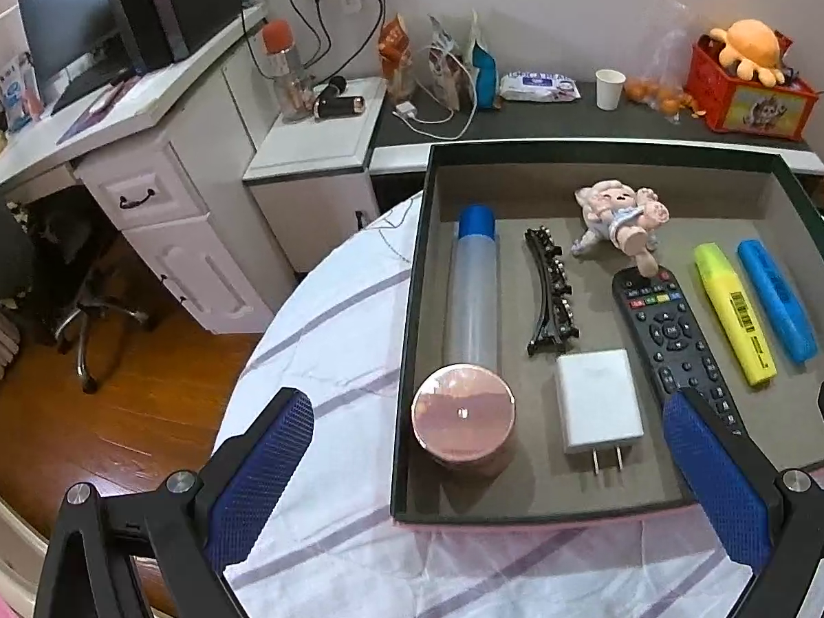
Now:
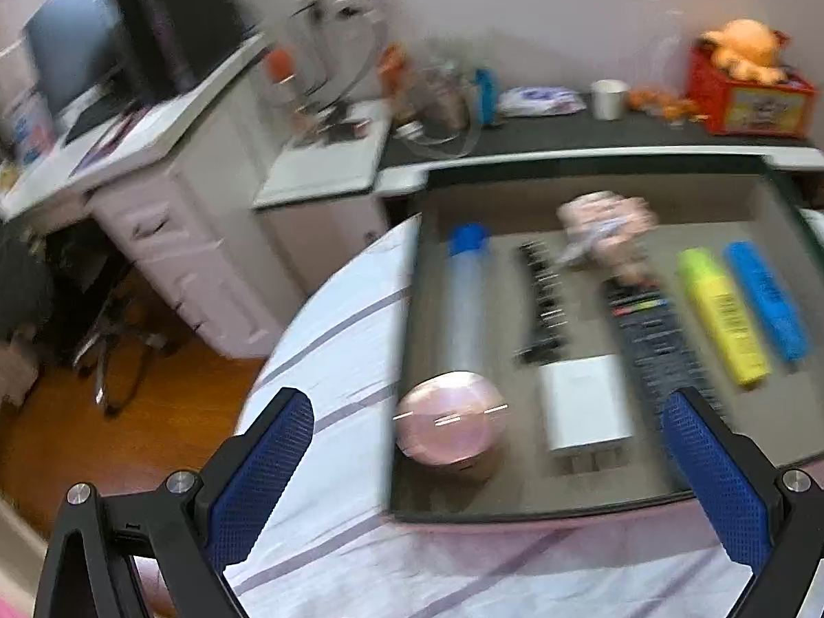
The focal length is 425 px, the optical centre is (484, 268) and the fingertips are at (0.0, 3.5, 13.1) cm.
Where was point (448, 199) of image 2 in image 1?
[456, 178]
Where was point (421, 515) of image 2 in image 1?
[427, 514]
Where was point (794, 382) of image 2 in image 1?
[801, 383]
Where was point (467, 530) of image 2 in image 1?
[473, 530]
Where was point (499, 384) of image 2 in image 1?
[509, 375]
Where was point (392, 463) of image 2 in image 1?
[396, 458]
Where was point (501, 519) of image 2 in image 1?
[509, 520]
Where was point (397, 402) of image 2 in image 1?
[402, 391]
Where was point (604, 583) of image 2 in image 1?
[613, 585]
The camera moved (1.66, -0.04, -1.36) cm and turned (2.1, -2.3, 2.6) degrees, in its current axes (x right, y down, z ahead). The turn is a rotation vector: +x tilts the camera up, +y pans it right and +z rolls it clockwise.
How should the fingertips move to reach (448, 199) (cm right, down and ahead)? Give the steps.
Match in image 1: (456, 178)
Lens distortion: small
Without the rotation = (456, 178) rotated by (-2.1, 2.3, -2.6) degrees = (470, 195)
Parallax in x = 470 - 448 = 22 px
Pixels from centre = 470 - 484 = -14 px
Depth = (focal length · move right - pixels from centre · move ahead) / parallax = (425 · 1.66 - (-14) · (-1.36)) / 22 = (705.5 - 19.04) / 22 = 686.46 / 22 = 31.2 cm
Right of the camera = (x - centre x) · depth / focal length = (448 - 484) · 31.2 / 425 = -2.6 cm
Down from the camera = (y - centre y) · depth / focal length = (199 - 268) · 31.2 / 425 = -5.1 cm
Offset = (right, down, depth) - fingertips = (-2.6, -5.1, 31.2) - (0.0, 3.5, 13.1) = (-2.6, -8.6, 18.1) cm
Between the fingers? no
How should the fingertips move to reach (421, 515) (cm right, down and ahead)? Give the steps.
Match in image 1: (427, 514)
Lens distortion: too large to triangulate
Estimated depth ≈ 15.6 cm
Right of the camera ≈ -2.7 cm
Down from the camera ≈ 10.4 cm
Offset = (right, down, depth) - fingertips = (-2.7, 10.4, 15.6) - (0.0, 3.5, 13.1) = (-2.7, 6.9, 2.5) cm
Between the fingers? no
